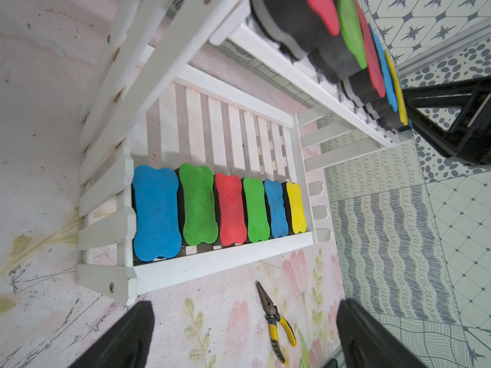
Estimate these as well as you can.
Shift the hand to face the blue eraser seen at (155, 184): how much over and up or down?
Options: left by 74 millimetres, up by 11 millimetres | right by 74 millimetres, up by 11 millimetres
left by 74 millimetres, up by 11 millimetres
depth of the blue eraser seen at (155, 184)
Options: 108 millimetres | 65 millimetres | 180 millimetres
180 millimetres
